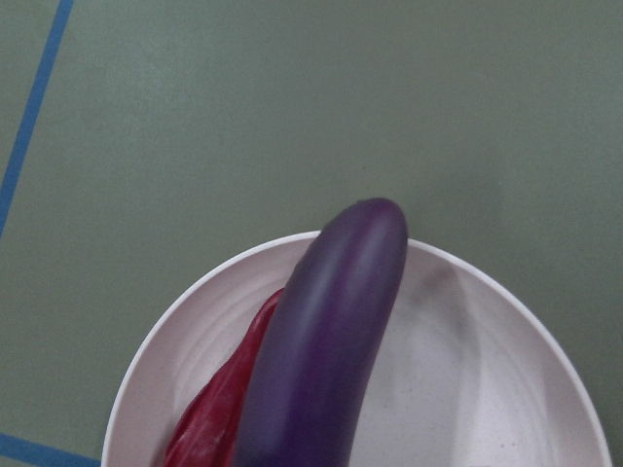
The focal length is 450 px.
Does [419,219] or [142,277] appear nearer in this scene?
[419,219]

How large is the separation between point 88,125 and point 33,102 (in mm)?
43

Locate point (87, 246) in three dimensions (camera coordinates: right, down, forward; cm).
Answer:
(-12.3, 0.6, 24.7)

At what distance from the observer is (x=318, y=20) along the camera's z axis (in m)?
0.249

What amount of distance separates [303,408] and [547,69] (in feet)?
0.642

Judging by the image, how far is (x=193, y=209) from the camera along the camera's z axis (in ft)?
0.788

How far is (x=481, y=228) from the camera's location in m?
0.212

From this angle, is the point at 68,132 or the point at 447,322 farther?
the point at 68,132

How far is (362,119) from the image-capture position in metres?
0.233

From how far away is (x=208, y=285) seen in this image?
0.660 feet

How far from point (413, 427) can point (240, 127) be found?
17.1 centimetres

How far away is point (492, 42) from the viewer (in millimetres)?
228

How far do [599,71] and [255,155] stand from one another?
0.569 ft

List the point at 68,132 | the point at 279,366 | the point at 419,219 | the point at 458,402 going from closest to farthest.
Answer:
the point at 279,366 < the point at 458,402 < the point at 419,219 < the point at 68,132

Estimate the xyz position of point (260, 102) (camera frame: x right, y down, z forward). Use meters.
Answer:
(-0.028, -0.072, 0.245)

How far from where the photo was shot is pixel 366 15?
0.801 feet

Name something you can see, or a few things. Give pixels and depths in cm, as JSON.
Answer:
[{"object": "red chili", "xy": [220, 409], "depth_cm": 18.3}]

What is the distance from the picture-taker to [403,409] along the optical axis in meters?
0.199
